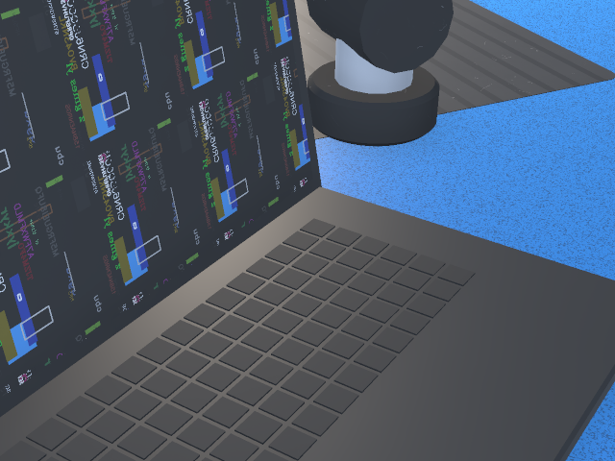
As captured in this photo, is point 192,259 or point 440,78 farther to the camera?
point 440,78

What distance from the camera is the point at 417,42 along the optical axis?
2.427 feet

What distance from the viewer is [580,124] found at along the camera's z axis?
809 millimetres

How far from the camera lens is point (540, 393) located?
50.3 centimetres

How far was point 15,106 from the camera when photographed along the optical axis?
466 mm

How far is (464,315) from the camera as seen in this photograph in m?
0.56

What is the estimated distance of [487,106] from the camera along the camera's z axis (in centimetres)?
83.7

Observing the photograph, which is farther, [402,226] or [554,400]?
[402,226]

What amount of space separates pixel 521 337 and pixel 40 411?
24.8 centimetres

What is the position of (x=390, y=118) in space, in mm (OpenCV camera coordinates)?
(61, -82, 752)

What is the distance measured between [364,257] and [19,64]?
0.23 metres

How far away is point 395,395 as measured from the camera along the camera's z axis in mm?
500

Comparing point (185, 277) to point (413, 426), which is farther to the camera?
point (185, 277)

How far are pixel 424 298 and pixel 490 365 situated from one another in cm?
6.5

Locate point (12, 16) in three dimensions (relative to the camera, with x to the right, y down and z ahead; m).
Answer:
(-0.132, -0.095, 0.458)

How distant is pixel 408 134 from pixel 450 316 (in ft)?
0.78

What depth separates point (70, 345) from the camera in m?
0.51

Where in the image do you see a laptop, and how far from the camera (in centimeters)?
(249,267), 59.5 centimeters
